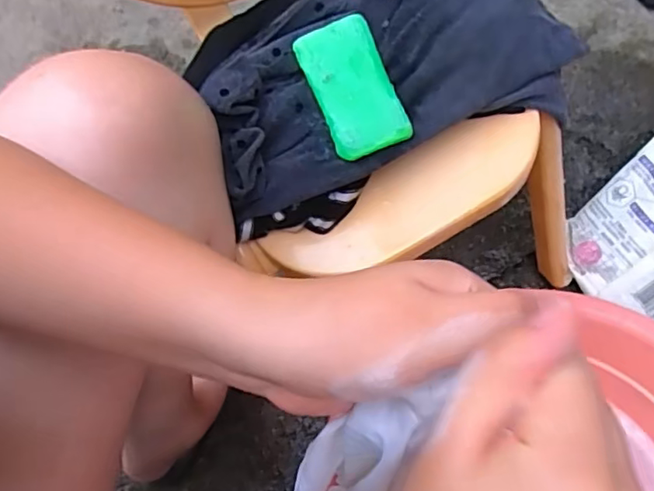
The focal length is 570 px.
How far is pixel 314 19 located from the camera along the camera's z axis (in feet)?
1.53

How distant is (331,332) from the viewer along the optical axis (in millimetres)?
201

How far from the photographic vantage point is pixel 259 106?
0.46 meters

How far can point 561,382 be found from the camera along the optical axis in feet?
0.55

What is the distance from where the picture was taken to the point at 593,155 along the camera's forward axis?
75.4cm

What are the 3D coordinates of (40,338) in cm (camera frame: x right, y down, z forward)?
(-13.7, 4.6, 27.8)

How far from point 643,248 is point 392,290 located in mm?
583

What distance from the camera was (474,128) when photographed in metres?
0.49

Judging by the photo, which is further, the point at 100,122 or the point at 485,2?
the point at 485,2

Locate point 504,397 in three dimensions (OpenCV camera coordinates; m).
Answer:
(0.055, 0.047, 0.171)

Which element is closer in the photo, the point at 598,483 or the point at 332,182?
the point at 598,483

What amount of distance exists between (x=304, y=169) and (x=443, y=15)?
159 mm

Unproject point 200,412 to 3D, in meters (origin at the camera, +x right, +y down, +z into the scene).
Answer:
(-0.138, 0.185, 0.626)

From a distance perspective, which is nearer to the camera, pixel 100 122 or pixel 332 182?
pixel 100 122

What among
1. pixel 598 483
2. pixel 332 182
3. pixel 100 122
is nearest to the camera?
pixel 598 483

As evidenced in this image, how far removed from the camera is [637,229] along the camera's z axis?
0.67 metres

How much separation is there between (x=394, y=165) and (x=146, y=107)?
0.700 feet

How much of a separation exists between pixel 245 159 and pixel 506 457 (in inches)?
12.48

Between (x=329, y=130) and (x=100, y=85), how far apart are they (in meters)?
0.17

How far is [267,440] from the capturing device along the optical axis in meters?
0.68

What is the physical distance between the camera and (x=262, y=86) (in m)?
0.46

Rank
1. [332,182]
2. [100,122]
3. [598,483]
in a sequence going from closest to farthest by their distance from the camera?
[598,483]
[100,122]
[332,182]

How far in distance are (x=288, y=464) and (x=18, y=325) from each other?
46.0cm
